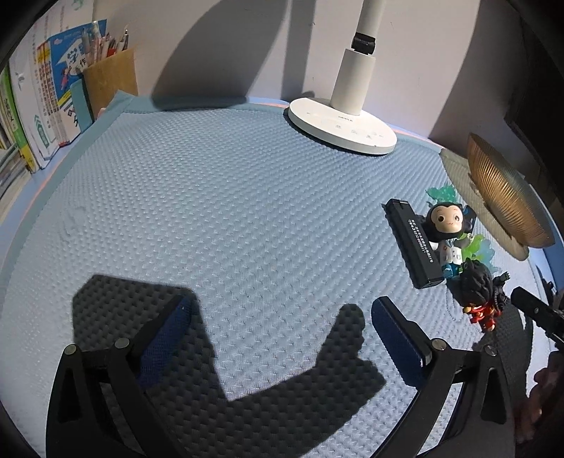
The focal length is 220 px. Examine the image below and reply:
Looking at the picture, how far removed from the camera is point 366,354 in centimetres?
10.4

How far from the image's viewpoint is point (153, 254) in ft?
0.401

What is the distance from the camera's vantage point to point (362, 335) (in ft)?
0.362

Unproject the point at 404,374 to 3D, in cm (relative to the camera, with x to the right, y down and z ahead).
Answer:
(5.2, 5.8, 6.5)

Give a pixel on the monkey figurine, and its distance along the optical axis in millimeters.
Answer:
[444, 222], 143 millimeters

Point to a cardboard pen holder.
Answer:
[109,78]

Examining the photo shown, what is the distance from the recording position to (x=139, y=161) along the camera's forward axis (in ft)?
0.568

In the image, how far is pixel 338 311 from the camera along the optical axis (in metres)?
0.118

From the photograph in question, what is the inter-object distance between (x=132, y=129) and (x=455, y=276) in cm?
38.5

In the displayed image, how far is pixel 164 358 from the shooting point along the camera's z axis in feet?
0.236

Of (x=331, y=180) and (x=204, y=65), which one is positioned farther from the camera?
(x=204, y=65)

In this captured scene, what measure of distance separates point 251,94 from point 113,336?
38.7 cm

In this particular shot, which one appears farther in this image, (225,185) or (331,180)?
(331,180)

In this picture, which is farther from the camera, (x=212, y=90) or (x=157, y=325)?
(x=212, y=90)

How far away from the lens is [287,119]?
253 mm

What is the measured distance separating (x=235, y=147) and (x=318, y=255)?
136mm

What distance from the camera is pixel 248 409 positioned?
0.081 metres

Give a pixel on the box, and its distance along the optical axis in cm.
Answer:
(414, 243), 14.2 cm

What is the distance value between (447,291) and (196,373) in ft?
0.614

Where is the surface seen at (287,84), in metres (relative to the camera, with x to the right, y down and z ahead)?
(0.013, -0.257, 0.307)
